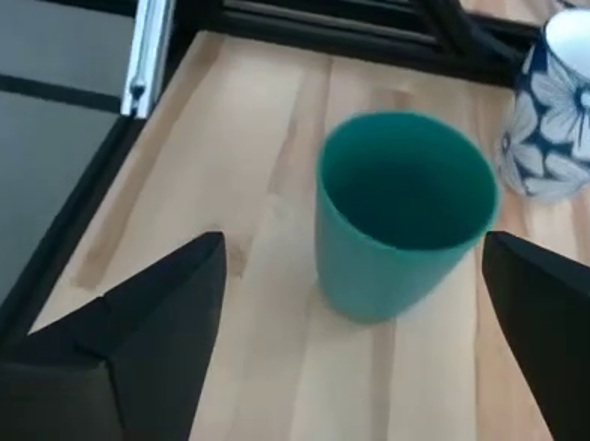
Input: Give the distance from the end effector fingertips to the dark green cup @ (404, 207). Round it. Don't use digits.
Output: fifteen centimetres
